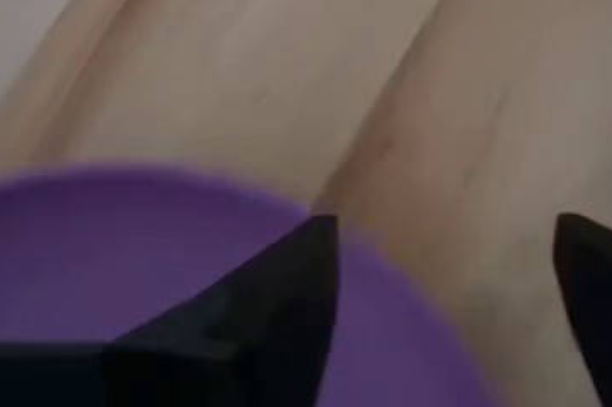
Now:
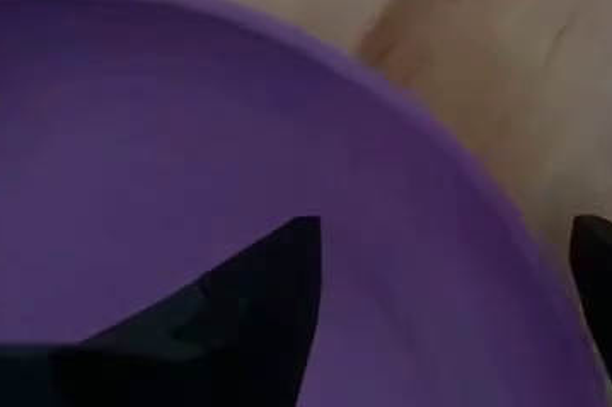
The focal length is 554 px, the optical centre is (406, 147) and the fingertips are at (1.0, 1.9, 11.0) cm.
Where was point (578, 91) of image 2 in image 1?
[483, 219]
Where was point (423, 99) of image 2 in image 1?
[369, 237]
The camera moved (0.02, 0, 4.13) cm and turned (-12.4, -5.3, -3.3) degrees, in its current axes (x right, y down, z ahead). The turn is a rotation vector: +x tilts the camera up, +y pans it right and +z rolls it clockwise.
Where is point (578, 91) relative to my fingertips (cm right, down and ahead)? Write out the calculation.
In image 1: (483, 219)
Lens distortion: small
Corrected for the turn = (483, 219) rotated by (12.4, 5.3, 3.3) degrees = (535, 105)
Disparity in x = 535 - 578 = -43 px
Pixels from centre = 535 - 406 = 129 px
Depth = (focal length * move right - pixels from centre * move ahead) / disparity = (554 * 0.02 - 129 * 4.13) / (-43) = (11.08 - 532.77) / (-43) = -521.69 / (-43) = 12.1 cm
Right of the camera = (x - centre x) * depth / focal length = (578 - 406) * 12.1 / 554 = 3.8 cm
Down from the camera = (y - centre y) * depth / focal length = (91 - 147) * 12.1 / 554 = -1.2 cm
From the fingertips = (right, down, depth) - fingertips = (3.8, -1.2, 12.1) - (1.0, 1.9, 11.0) = (2.8, -3.1, 1.1) cm
Would the fingertips close on that exact spot? no
